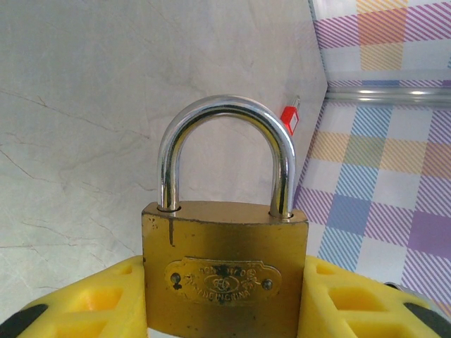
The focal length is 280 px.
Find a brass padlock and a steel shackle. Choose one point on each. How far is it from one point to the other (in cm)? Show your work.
Brass padlock: at (224, 262), depth ≈ 6.9 cm
Steel shackle: at (218, 105), depth ≈ 7.1 cm
Offset across the image ≈ 4.0 cm
Depth offset = 7.1 - 6.9 = 0.2 cm
Distance = √(offset across the image² + depth offset²) = √(4.0² + 0.2²) = 4.0 cm
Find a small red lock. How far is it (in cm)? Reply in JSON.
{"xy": [290, 115], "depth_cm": 52.3}
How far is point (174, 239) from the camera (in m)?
0.071
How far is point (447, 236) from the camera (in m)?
0.579
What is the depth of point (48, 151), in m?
0.196
